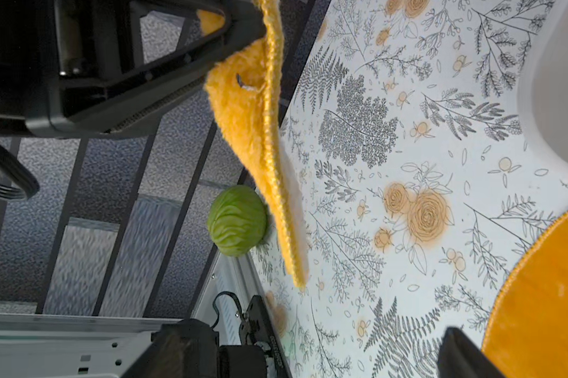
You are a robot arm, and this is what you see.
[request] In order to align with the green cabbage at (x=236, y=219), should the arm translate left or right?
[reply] Left.
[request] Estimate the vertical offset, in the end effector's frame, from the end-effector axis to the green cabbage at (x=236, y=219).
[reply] Down 23 centimeters.
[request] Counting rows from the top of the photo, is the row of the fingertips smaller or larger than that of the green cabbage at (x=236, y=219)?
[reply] Larger.
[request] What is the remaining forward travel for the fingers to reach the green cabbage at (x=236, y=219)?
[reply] Roughly 36 centimeters.
